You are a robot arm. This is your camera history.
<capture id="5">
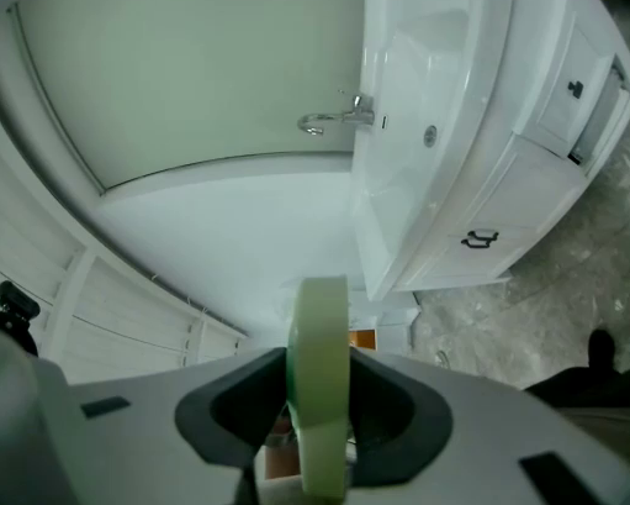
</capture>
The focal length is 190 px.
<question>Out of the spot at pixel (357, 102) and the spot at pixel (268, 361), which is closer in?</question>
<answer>the spot at pixel (268, 361)</answer>
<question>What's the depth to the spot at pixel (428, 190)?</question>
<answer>approx. 29.9 cm</answer>
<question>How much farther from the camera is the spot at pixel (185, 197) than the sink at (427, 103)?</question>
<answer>approx. 43.3 cm</answer>
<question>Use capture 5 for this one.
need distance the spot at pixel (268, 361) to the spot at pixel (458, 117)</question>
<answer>approx. 35.4 cm</answer>
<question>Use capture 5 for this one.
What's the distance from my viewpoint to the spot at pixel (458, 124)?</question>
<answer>approx. 20.0 cm</answer>
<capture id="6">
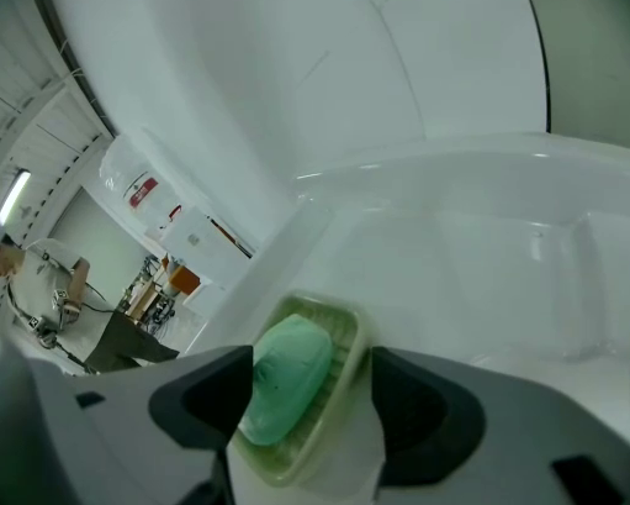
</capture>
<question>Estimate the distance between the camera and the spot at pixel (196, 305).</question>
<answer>approx. 129.2 cm</answer>
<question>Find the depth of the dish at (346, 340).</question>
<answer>approx. 11.0 cm</answer>
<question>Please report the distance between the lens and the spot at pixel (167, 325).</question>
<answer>approx. 212.4 cm</answer>
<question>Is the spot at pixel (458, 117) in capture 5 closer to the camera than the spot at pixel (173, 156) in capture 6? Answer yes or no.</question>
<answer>yes</answer>
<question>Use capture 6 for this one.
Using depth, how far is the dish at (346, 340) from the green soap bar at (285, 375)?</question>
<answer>approx. 4.3 cm</answer>
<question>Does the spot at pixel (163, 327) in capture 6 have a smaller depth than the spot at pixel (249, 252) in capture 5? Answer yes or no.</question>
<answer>no</answer>
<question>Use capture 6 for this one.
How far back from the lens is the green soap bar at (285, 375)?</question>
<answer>approx. 9.0 cm</answer>
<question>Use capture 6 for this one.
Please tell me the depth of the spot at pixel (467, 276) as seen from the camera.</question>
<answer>approx. 10.2 cm</answer>
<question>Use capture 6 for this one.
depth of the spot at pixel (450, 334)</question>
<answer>approx. 8.9 cm</answer>
